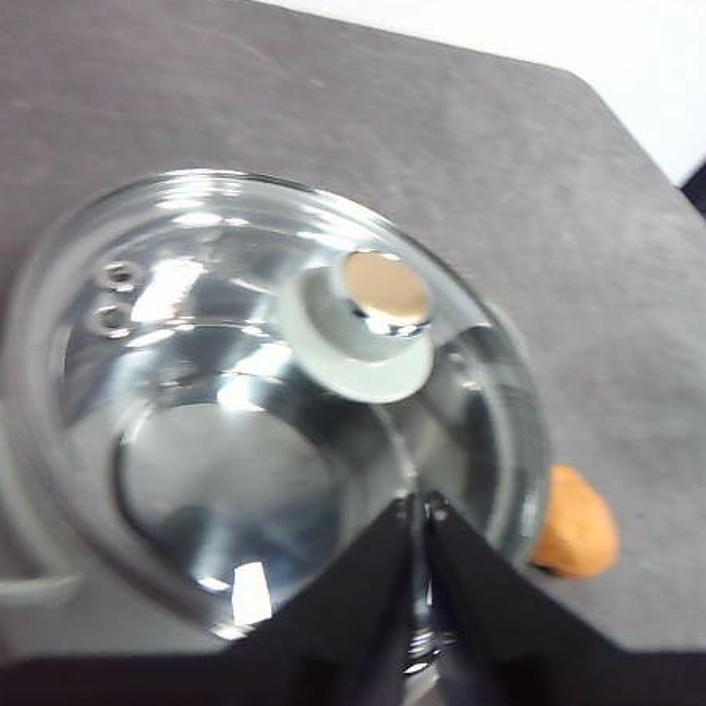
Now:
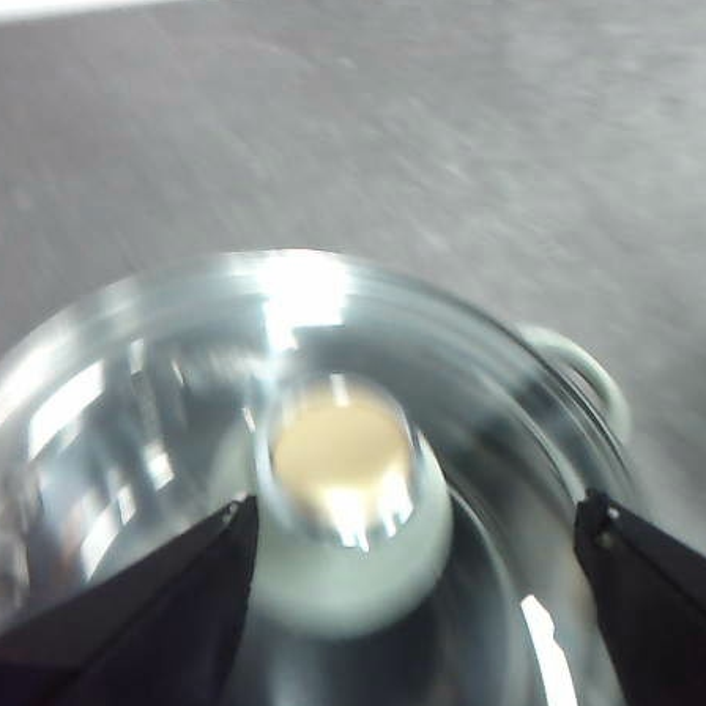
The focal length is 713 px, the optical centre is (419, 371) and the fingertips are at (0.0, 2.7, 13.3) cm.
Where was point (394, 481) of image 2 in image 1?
[412, 314]
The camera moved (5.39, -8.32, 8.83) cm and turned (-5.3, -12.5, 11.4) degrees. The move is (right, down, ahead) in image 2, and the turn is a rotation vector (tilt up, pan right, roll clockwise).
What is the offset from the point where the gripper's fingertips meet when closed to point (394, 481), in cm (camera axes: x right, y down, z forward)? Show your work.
In image 1: (412, 314)
Lens distortion: small
With the camera's turn undone = (412, 314) rotated by (5.3, 12.5, -11.4) degrees = (551, 232)
Parallax in y = 232 - 481 = -249 px
Pixels from centre = 232 - 371 = -139 px
Depth = (focal length · move down - pixels from centre · move ahead) / parallax = (713 · (-8.32) - (-139) · 8.83) / (-249) = (-5932.16 - (-1227.37)) / (-249) = -4704.79 / (-249) = 18.9 cm
Right of the camera = (x - centre x) · depth / focal length = (394 - 419) · 18.9 / 713 = -0.7 cm
Down from the camera = (y - centre y) · depth / focal length = (481 - 371) · 18.9 / 713 = 2.9 cm
Offset = (right, down, depth) - fingertips = (-0.7, 2.9, 18.9) - (0.0, 2.7, 13.3) = (-0.7, 0.2, 5.6) cm
Is that point where the fingertips would close? no
